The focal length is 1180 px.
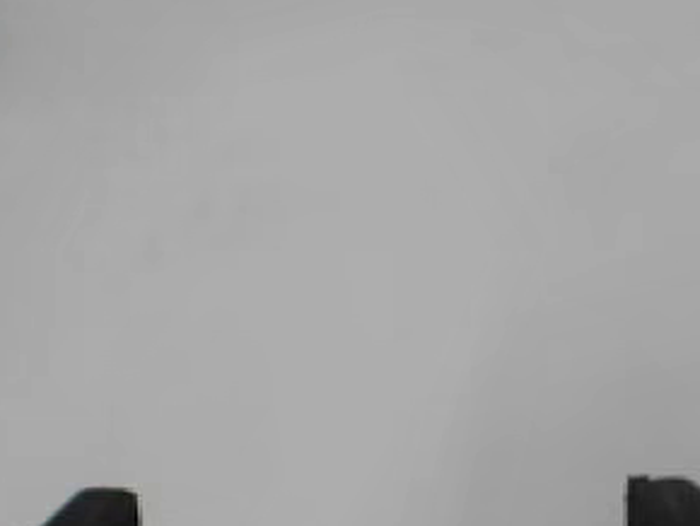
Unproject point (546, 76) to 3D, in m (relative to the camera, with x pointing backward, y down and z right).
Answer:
(-0.501, -0.079, 0.083)

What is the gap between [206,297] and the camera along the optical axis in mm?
432

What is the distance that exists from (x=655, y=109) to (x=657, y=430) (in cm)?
15.4

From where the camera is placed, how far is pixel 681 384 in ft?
1.32

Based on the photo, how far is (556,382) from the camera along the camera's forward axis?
1.329 feet

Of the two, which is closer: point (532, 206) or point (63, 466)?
point (63, 466)

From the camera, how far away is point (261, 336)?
16.56 inches

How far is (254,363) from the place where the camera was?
41.3 cm

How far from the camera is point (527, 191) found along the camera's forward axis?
0.46 metres

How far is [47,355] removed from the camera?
0.42 meters

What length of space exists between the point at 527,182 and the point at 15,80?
8.55 inches

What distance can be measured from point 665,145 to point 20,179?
10.04 inches

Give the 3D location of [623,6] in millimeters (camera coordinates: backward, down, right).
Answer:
(-527, -114, 121)

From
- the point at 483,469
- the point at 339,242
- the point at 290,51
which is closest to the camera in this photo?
the point at 483,469

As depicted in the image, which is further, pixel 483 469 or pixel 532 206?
pixel 532 206

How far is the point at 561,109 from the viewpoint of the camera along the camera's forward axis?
1.603ft

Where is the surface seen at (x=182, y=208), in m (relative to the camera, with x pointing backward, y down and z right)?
(-0.460, -0.021, -0.064)

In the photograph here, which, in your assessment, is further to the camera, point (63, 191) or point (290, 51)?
point (290, 51)

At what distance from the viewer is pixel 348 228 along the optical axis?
45.2 centimetres

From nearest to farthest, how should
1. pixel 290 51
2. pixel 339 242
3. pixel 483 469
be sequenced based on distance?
1. pixel 483 469
2. pixel 339 242
3. pixel 290 51

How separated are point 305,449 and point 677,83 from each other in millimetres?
230

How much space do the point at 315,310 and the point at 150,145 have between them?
107mm

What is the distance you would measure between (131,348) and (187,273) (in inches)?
1.46
